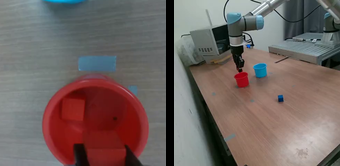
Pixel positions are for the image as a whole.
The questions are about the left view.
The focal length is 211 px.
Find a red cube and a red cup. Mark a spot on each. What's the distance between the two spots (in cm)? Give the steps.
Red cube: at (103, 149), depth ≈ 13.5 cm
Red cup: at (52, 138), depth ≈ 20.6 cm
Gap in the image plane ≈ 3.7 cm
Depth gap = 20.6 - 13.5 = 7.1 cm
Distance = √(gap in the image plane² + depth gap²) = √(3.7² + 7.1²) = 8.0 cm
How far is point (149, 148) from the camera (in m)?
0.265
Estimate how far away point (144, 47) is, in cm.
23.9
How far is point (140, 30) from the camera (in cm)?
23.6
